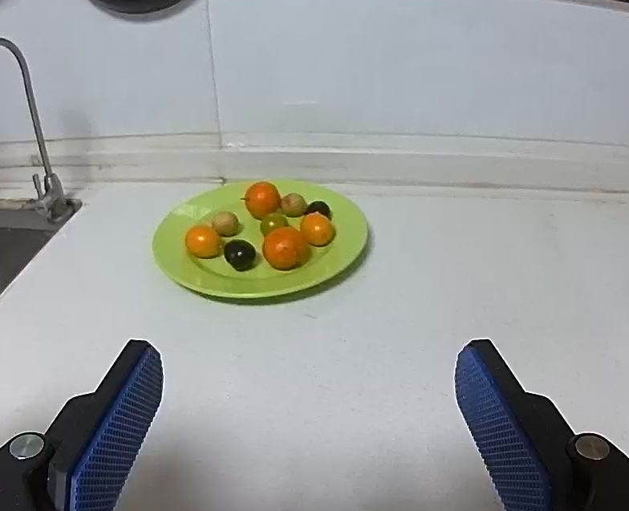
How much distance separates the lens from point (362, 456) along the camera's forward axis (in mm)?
302

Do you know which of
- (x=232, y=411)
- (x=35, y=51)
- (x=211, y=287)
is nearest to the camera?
(x=232, y=411)

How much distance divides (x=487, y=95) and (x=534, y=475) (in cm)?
56.0

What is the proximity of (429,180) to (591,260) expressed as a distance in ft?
0.755

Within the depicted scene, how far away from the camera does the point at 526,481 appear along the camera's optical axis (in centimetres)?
7.6

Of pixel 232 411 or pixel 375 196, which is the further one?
pixel 375 196

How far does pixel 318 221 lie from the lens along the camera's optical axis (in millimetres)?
488

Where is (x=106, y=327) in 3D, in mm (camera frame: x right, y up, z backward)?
(-184, -67, -409)

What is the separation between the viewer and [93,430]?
81 millimetres

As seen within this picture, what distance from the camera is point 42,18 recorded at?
54.3 cm

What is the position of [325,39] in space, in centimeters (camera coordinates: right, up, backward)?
(1.3, 25.1, -53.8)

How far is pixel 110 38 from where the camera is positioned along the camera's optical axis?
55.8cm

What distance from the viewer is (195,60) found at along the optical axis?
1.860 ft

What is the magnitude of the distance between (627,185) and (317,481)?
56.3 cm

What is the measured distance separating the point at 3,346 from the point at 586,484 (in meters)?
0.455

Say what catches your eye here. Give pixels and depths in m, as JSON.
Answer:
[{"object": "green plate", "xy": [342, 261], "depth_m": 0.451}]

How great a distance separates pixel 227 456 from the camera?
30.5 cm

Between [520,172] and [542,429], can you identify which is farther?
[520,172]
